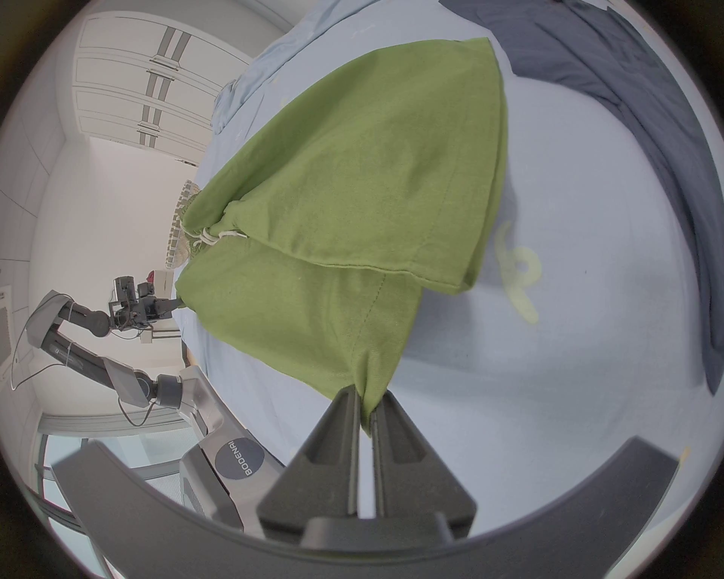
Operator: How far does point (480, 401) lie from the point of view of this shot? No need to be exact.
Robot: 0.08 m or so.
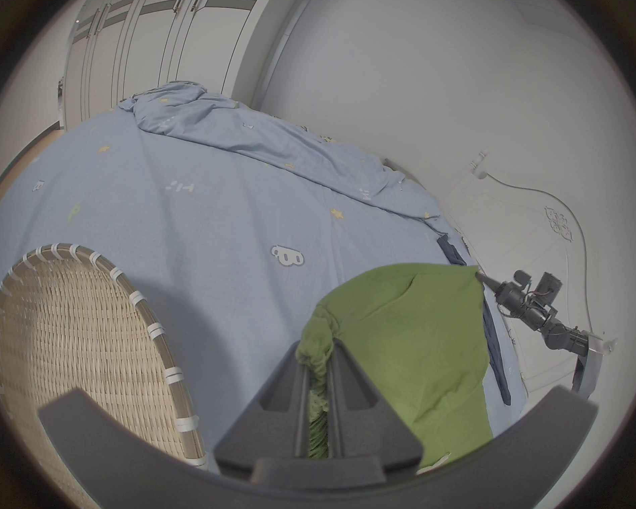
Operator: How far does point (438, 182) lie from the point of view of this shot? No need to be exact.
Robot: 1.22 m or so.
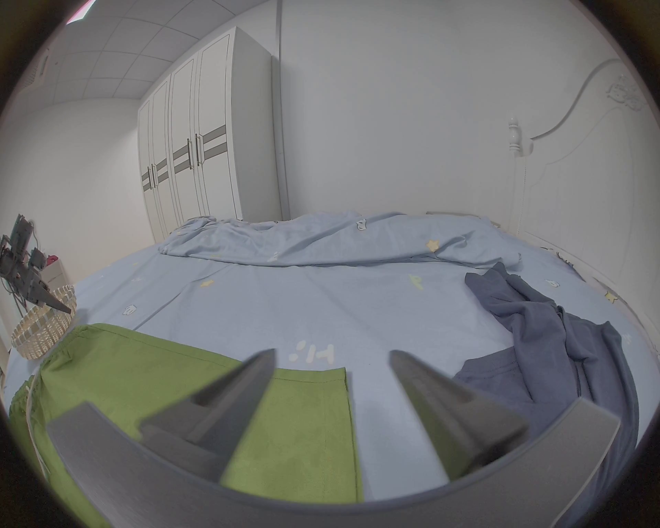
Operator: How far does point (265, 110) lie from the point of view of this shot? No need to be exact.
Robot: 1.08 m or so.
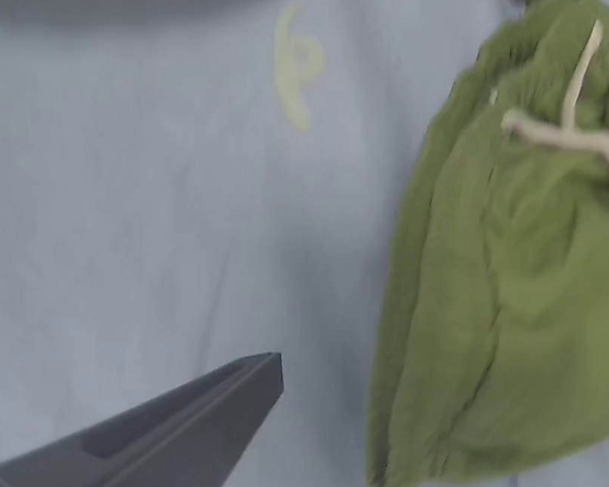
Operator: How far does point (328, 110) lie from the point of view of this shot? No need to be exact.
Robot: 0.16 m or so.
